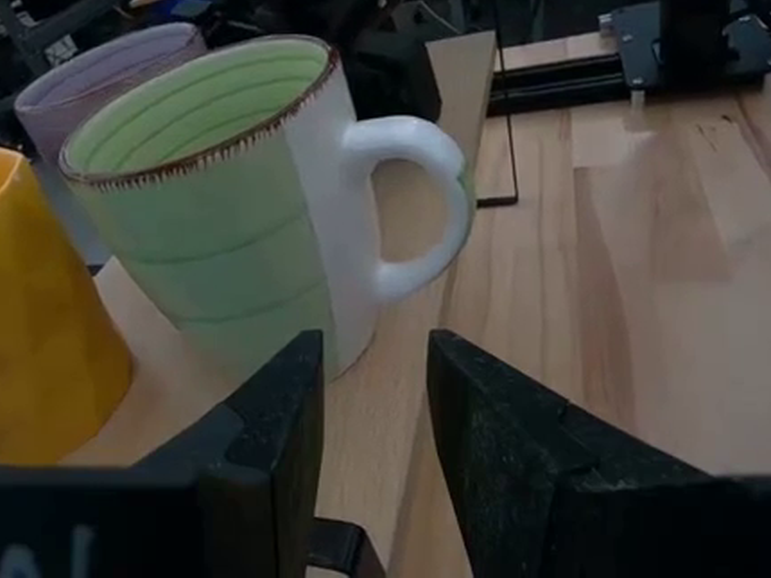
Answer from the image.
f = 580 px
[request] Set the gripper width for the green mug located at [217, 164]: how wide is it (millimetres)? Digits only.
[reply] 105
